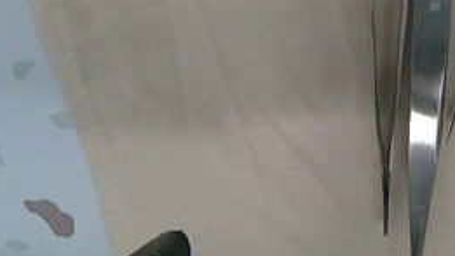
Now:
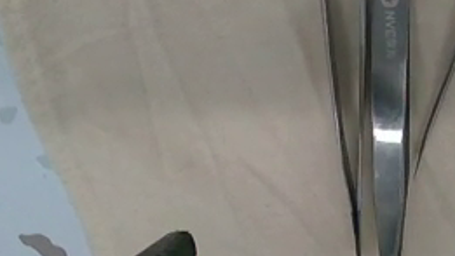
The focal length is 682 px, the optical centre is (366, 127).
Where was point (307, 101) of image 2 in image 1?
[342, 57]
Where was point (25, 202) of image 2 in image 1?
[34, 165]
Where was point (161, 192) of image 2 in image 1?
[181, 153]
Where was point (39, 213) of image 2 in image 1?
[48, 176]
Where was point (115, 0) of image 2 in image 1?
out of view
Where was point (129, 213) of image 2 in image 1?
[146, 175]
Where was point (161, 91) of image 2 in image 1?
[189, 44]
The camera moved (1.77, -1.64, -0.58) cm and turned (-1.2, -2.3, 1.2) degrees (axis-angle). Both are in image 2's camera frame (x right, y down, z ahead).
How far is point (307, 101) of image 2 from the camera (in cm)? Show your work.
In image 1: (342, 57)
Lens distortion: small
With the camera's turn undone = (342, 57) rotated by (1.2, 2.3, -1.2) degrees = (368, 43)
Parallax in x = 368 − 307 = 61 px
Pixels from centre = 368 − 366 = 2 px
Depth = (focal length × move right − pixels from centre × move ahead) / parallax = (682 × 1.77 − 2 × (-0.58)) / 61 = (1207.14 − (-1.16)) / 61 = 1208.3 / 61 = 19.8 cm
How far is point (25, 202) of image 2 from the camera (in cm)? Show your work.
In image 1: (34, 165)
Lens distortion: small
With the camera's turn undone = (34, 165) rotated by (1.2, 2.3, -1.2) degrees = (68, 157)
Parallax in y = 157 − 202 = -45 px
Pixels from centre = 157 − 127 = 30 px
Depth = (focal length × move down − pixels from centre × move ahead) / parallax = (682 × (-1.64) − 30 × (-0.58)) / (-45) = (-1118.48 − (-17.4)) / (-45) = -1101.08 / (-45) = 24.5 cm
